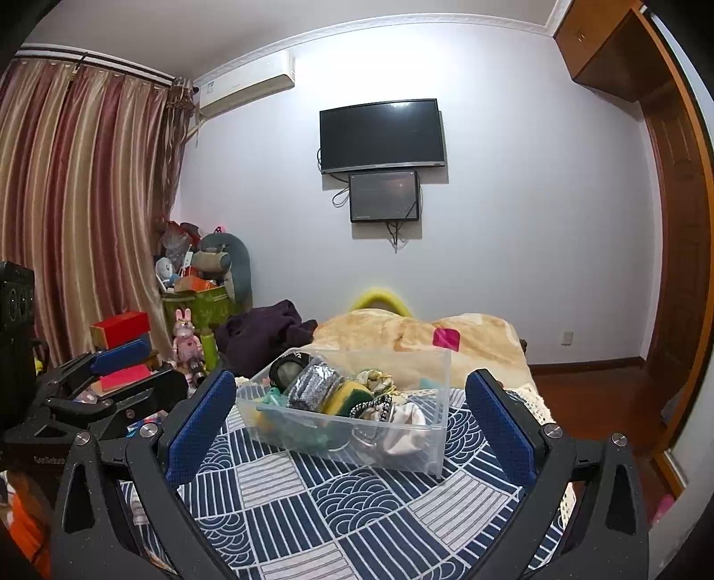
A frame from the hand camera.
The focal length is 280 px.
Checking: how far is the spot at column 126, row 271 from my camera right now, in meters? Tell me briefly.
About 1.41 m from the camera.
The spot at column 524, row 191 vs the spot at column 171, row 356: is the first one nearer the camera? (yes/no)
Yes.
What's the distance from my viewpoint to the spot at column 216, row 131, in meters? Tell me briefly.
Approximately 1.77 m.
Compute the depth of the spot at column 432, row 367 in camera coordinates. Measure in meters. Tell me briefly.
The camera is 0.37 m from the spot at column 432, row 367.
Please report the distance between the lens and the spot at column 429, row 74. Measure in meters. Tell me briefly.
The camera is 1.29 m from the spot at column 429, row 74.
From this vantage point, how far off is the spot at column 217, row 168, in meters? Tell me briefly.
The depth is 1.83 m.
Compute the norm of the vector from the spot at column 524, row 191 to the spot at column 429, row 74. Measure in meters. Tell me briefly.
About 0.95 m.
